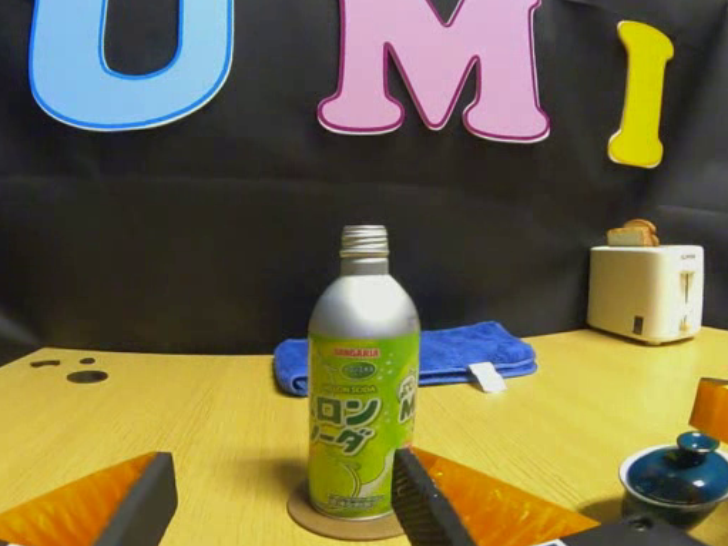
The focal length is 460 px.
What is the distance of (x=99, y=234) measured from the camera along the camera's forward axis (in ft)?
1.529

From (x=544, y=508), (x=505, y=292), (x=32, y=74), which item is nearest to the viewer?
(x=544, y=508)

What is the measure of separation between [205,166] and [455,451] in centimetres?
41.4

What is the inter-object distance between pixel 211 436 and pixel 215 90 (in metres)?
0.403

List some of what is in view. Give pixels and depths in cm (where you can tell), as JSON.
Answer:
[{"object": "teacup", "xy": [681, 474]}, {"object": "soda bottle", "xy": [362, 377], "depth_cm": 21.5}]

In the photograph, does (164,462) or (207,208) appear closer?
(164,462)

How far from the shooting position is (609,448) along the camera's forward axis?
0.298m

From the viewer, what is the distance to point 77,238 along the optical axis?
0.459 meters

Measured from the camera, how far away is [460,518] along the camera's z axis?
0.103 m

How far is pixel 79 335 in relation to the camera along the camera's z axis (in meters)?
0.500

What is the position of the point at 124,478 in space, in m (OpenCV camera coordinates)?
(-0.070, 0.074, 0.113)

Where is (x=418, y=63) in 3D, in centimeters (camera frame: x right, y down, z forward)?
(7.6, -28.3, 49.5)

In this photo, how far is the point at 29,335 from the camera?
484 mm

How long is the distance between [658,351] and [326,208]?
0.523m

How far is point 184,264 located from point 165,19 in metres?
0.337

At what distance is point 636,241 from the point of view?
2.132 feet

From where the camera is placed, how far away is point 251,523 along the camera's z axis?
22.0cm

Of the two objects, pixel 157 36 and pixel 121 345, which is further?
pixel 121 345
